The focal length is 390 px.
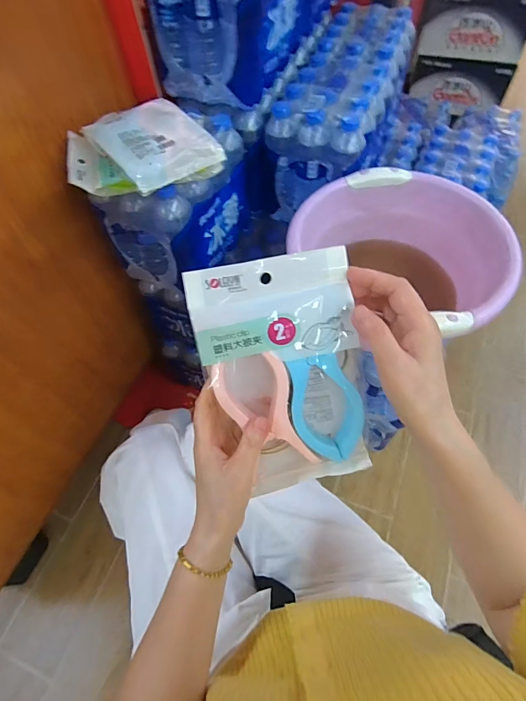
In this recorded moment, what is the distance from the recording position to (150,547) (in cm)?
53.7

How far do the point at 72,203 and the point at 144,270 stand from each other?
0.543 ft

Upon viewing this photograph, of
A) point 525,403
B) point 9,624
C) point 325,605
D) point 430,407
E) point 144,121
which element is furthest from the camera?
point 525,403

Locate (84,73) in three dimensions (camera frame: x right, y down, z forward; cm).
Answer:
(-27.1, -42.1, 58.5)

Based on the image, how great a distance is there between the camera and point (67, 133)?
0.59 m

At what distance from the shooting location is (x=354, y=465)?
374mm

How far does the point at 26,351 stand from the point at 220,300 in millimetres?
529

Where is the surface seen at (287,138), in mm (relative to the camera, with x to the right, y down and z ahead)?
(44, -383, 696)

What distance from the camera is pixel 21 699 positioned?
83.7 centimetres

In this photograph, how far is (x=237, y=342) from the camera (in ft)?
1.05

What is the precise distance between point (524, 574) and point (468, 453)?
126 mm

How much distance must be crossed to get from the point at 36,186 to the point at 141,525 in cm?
53.1

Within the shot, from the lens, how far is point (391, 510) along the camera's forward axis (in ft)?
3.18

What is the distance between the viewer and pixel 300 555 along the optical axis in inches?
19.56

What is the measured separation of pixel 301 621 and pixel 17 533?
2.391ft

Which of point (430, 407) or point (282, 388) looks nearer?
point (430, 407)

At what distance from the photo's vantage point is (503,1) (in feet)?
3.81

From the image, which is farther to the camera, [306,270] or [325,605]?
[325,605]

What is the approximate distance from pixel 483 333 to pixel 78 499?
1.26 m

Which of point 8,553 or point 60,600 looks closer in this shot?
point 8,553

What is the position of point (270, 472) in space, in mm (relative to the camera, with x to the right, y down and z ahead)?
(7, 119, 376)

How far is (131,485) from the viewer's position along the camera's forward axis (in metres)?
0.57

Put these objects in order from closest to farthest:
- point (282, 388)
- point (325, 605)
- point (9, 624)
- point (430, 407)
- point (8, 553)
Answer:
1. point (430, 407)
2. point (282, 388)
3. point (325, 605)
4. point (8, 553)
5. point (9, 624)
